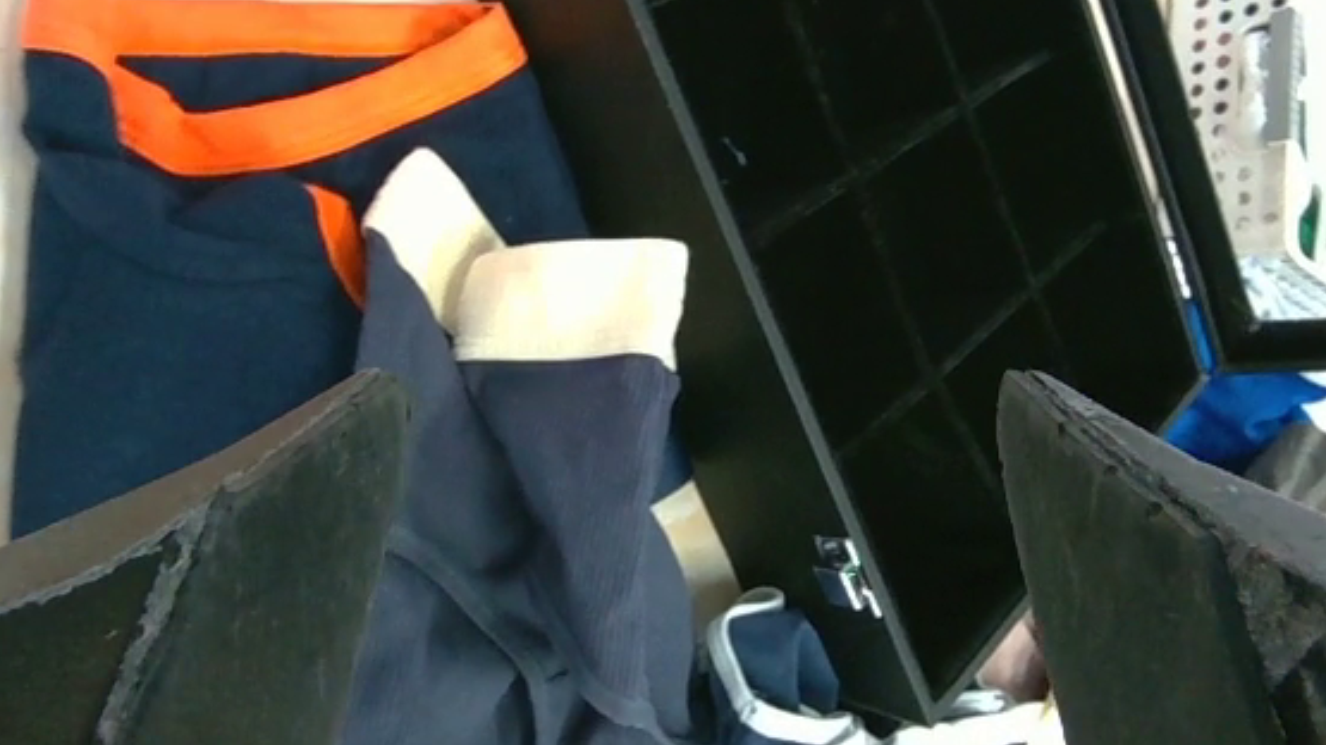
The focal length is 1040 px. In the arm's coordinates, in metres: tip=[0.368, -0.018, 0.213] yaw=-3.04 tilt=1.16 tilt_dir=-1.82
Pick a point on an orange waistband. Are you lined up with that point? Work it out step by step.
Orange waistband: pixel (94, 25)
Going straight down, the gripper lands at: (290, 410)
Offset right in the picture ≈ -0.063 m
Offset up in the picture ≈ 0.094 m
Picture right, in the arm's axes = (cos(yaw), sin(yaw)) = (cos(-3.04), sin(-3.04)) = (-0.995, -0.101)
Picture up, in the arm's axes = (-sin(yaw), cos(yaw)) = (0.101, -0.995)
Move = offset right × picture right + offset up × picture up = -0.063 × (-0.995, -0.101) + 0.094 × (0.101, -0.995) = (0.072, -0.087) m
Goal = tip + move = (0.368, -0.018) + (0.072, -0.087) = (0.440, -0.105) m
Length of the move = √(0.072² + (-0.087)²) = 0.113 m
Lined up (within 0.02 m)? 0.113 ≥ 0.02, so no
